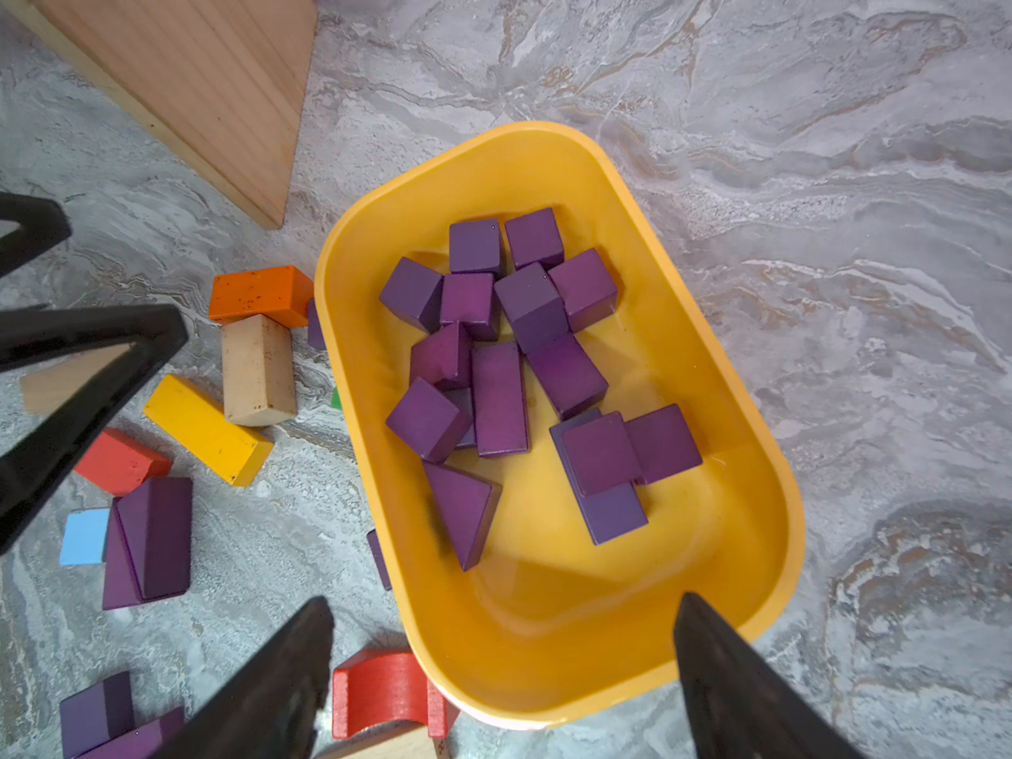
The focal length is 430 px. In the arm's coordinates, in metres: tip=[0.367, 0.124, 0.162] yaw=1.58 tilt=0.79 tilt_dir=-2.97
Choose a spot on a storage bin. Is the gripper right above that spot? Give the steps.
Storage bin: at (578, 595)
Spot straight below the gripper: (543, 566)
Error right in the image ≈ 0.018 m
Error up in the image ≈ -0.013 m
Image right, in the arm's axes = (cos(yaw), sin(yaw)) = (cos(1.58), sin(1.58)) = (-0.009, 1.000)
Image up, in the arm's axes = (-sin(yaw), cos(yaw)) = (-1.000, -0.009)
Move = error right × image right + error up × image up = 0.018 × (-0.009, 1.000) + (-0.013) × (-1.000, -0.009) = (0.013, 0.018) m
New position = tip + move = (0.367, 0.124) + (0.013, 0.018) = (0.380, 0.142) m
Length of the move = √(0.013² + 0.018²) = 0.022 m
Lined up (within 0.02 m)? 0.022 ≥ 0.02, so no
